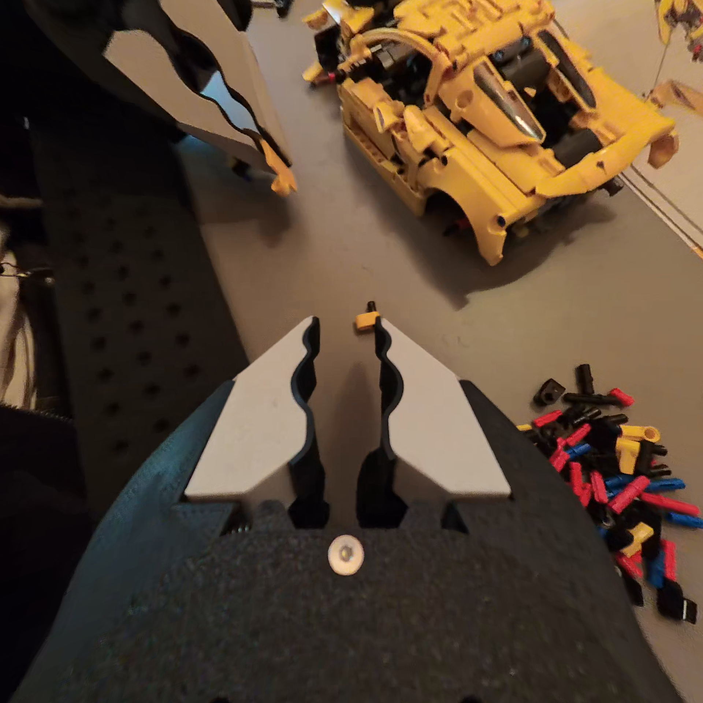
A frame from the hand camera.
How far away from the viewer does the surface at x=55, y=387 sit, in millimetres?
221 millimetres
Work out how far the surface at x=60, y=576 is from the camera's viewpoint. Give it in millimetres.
145 millimetres
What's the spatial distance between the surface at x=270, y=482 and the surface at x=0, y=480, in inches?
7.1 inches
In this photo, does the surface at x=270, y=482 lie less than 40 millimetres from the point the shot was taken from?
no
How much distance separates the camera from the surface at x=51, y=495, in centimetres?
15.5 centimetres
